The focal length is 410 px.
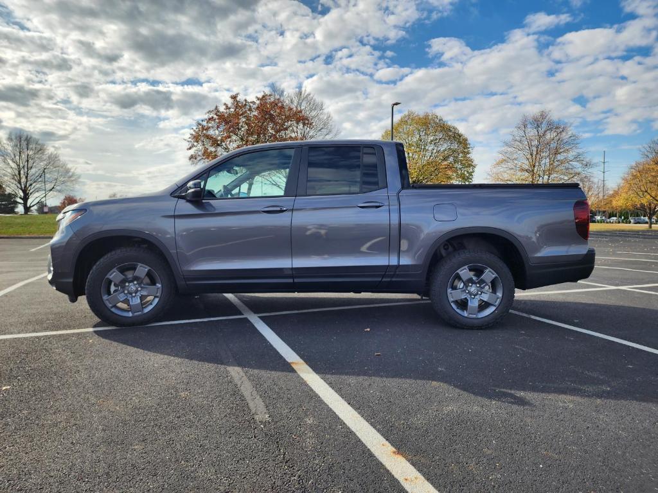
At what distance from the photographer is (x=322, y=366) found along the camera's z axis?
333cm

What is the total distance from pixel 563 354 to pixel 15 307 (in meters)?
6.41

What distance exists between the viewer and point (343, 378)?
10.2 ft

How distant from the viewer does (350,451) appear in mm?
2133

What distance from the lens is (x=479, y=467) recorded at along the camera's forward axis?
2.02 m

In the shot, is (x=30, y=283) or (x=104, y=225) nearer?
(x=104, y=225)

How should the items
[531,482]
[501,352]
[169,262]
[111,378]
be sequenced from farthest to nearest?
[169,262], [501,352], [111,378], [531,482]

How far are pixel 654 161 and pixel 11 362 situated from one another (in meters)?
51.9

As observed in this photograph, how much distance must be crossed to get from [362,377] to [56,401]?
82.1 inches

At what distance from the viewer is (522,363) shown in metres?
3.41

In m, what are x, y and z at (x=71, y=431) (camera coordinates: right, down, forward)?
(-1.46, 1.05, 2.34)

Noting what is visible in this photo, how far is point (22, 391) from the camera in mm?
2871

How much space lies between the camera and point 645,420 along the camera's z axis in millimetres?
2477

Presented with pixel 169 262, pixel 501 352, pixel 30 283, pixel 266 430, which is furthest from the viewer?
pixel 30 283

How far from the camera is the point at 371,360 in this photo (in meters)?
3.48

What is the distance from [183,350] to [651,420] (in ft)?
11.5

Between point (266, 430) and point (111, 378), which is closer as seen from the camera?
point (266, 430)

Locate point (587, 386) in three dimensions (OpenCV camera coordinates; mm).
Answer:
(1858, 1009, 2961)

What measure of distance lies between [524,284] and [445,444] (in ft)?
9.16

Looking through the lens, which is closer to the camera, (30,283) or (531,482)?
(531,482)

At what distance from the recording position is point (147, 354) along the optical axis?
11.9ft

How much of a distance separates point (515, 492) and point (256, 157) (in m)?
3.79

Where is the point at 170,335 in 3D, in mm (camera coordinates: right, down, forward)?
(-1614, 907, 4199)
